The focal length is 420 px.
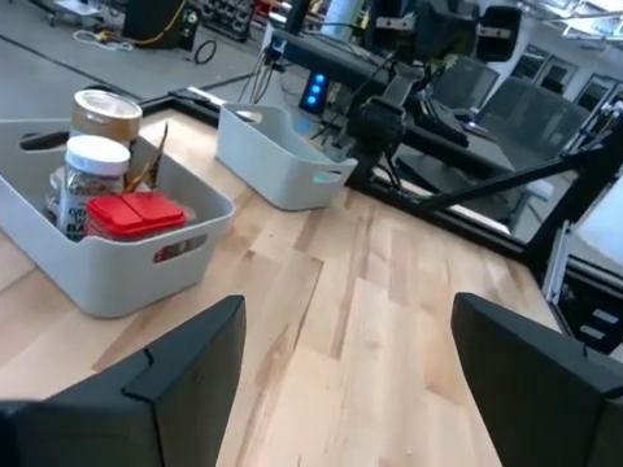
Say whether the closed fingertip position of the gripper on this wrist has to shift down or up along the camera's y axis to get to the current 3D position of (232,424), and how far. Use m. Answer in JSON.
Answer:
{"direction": "down", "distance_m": 0.116}

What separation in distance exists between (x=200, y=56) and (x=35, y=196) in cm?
498.7

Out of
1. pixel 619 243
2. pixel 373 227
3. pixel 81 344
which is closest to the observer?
pixel 81 344

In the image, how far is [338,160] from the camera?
2.399 feet

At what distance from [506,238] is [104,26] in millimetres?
4555

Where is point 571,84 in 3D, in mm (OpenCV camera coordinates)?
(2741, -1567, 4399)

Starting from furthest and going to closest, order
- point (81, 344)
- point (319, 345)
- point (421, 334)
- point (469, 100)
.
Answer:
1. point (469, 100)
2. point (421, 334)
3. point (319, 345)
4. point (81, 344)

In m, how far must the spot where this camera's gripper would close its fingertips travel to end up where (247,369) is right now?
0.257

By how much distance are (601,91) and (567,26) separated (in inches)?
29.92

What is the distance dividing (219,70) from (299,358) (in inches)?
190.60

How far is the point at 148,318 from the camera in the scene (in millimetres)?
348

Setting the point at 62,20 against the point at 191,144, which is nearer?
the point at 191,144

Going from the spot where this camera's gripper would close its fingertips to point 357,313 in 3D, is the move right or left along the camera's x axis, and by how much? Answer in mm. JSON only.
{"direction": "right", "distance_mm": 40}

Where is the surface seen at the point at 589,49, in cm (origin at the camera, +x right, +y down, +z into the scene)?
(282.3, -186.4, 423.2)

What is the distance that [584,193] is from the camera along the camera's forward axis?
0.702 meters

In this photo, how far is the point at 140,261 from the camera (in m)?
0.305

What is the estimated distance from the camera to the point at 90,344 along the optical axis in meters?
0.307

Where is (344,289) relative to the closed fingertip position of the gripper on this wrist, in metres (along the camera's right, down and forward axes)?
(0.028, 0.046, 0.381)

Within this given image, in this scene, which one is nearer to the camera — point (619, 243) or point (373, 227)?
point (373, 227)

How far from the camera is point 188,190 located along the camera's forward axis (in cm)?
41.1

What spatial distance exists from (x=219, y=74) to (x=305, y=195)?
4450 millimetres

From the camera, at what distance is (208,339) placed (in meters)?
0.079

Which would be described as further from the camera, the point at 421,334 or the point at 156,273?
the point at 421,334

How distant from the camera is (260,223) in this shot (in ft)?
1.794

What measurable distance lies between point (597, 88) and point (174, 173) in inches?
204.81

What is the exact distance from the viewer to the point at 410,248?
0.650m

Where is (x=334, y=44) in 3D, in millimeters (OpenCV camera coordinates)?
(71, -593, 1321)
